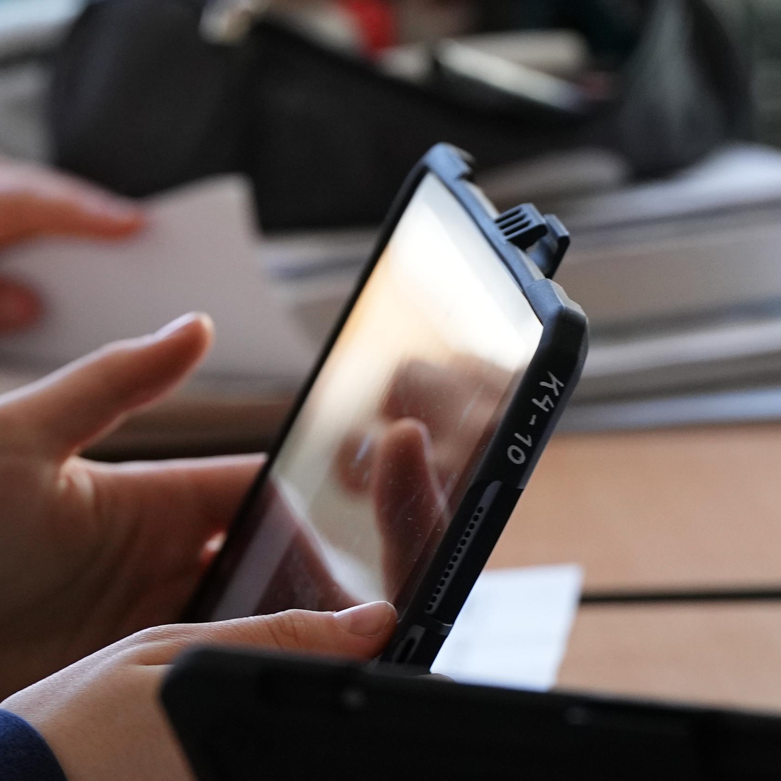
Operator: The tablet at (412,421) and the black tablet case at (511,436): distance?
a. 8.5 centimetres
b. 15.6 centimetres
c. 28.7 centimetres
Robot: a
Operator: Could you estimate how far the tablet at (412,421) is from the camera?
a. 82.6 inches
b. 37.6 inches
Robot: b
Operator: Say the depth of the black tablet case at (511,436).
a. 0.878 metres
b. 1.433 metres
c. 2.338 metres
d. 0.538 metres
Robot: a
